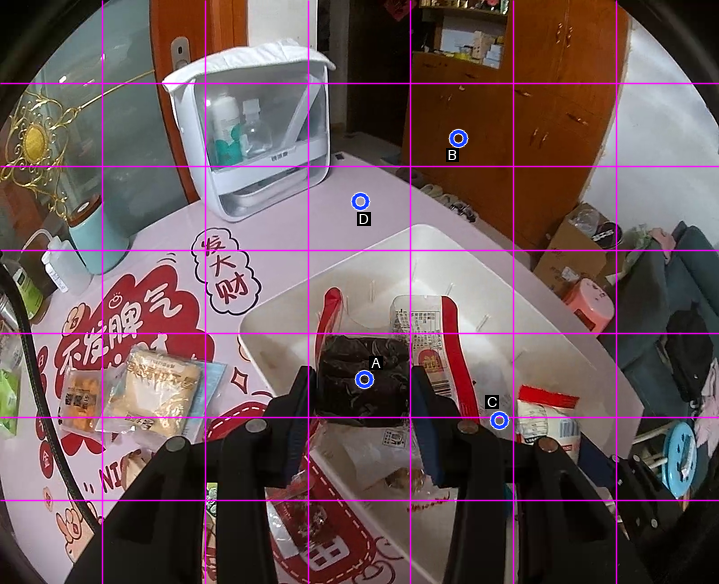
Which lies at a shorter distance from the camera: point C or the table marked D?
point C

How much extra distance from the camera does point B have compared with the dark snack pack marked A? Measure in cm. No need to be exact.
roughly 145 centimetres

